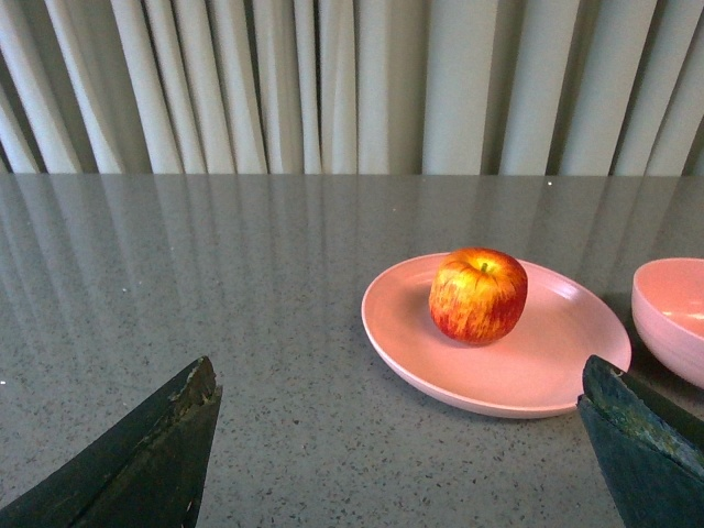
Query: You're trying to reach the bowl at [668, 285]. Move left or right?
Result: Right
Query: What's the horizontal offset of the apple from the tool tip in this view?
Result: 0.080 meters to the right
Query: If the gripper moves 0.4 meters in the direction it points, is it still short of the apple, or not? Answer yes or no.
Result: No
Query: Quick one: lateral offset from the jaws to the plate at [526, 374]?
Result: 0.116 meters to the right
Query: How far away along the pointing direction is the plate from the gripper fingertips?
Result: ~0.155 meters
